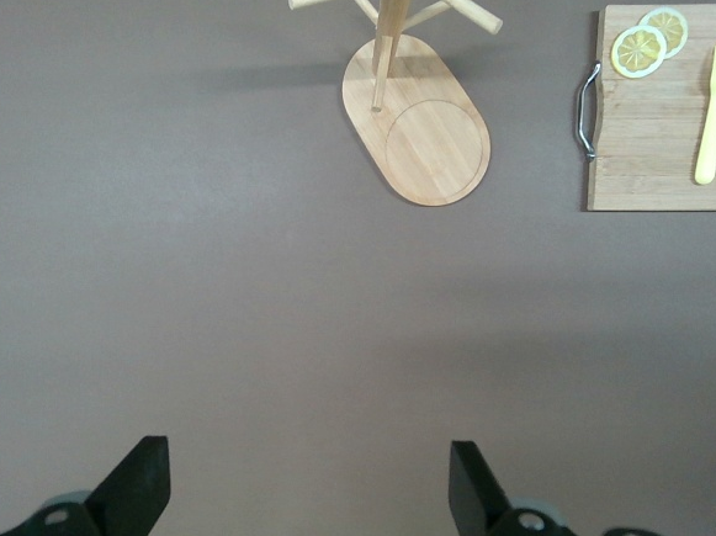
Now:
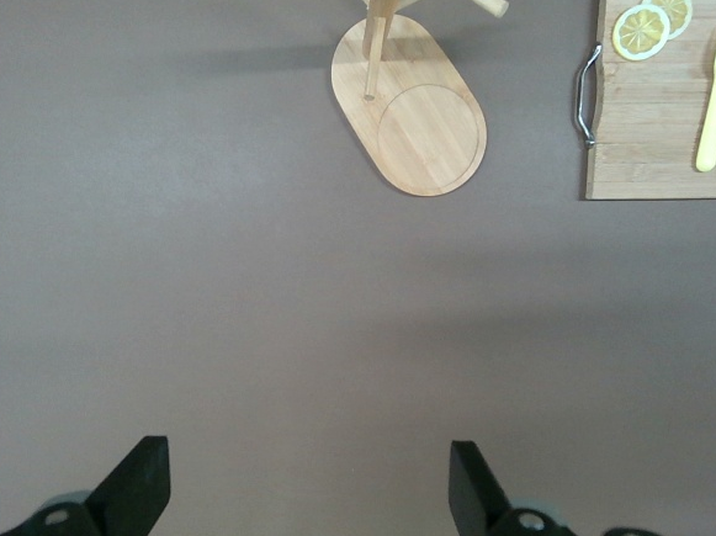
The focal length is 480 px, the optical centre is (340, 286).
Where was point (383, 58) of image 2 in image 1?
[391, 75]
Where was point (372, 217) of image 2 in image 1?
[380, 225]
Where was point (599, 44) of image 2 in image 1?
[598, 63]
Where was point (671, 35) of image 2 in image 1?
[667, 54]
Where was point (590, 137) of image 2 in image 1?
[591, 150]
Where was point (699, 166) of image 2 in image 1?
[698, 179]
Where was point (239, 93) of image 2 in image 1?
[255, 107]
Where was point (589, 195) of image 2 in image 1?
[591, 206]
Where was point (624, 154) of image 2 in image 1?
[624, 167]
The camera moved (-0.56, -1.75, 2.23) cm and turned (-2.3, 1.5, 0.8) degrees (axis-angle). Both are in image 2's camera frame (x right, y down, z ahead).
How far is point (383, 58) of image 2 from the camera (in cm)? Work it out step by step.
Match in image 1: (391, 75)
Lens distortion: small
Corrected for the turn = (391, 75) rotated by (2.3, -1.5, -0.8) degrees = (376, 51)
Disparity in x = 376 - 383 = -7 px, too small to triangulate
Depth ≈ 54.9 cm
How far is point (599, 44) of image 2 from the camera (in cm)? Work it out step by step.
Match in image 1: (598, 63)
Lens distortion: small
Corrected for the turn = (598, 63) rotated by (2.3, -1.5, -0.8) degrees = (584, 39)
Disparity in x = 584 - 599 = -15 px
Pixels from centre = 584 - 340 = 244 px
Depth = (focal length * move right - pixels from centre * move ahead) / disparity = (480 * (-0.56) - 244 * 2.23) / (-15) = (-268.8 - 544.12) / (-15) = -812.92 / (-15) = 54.2 cm
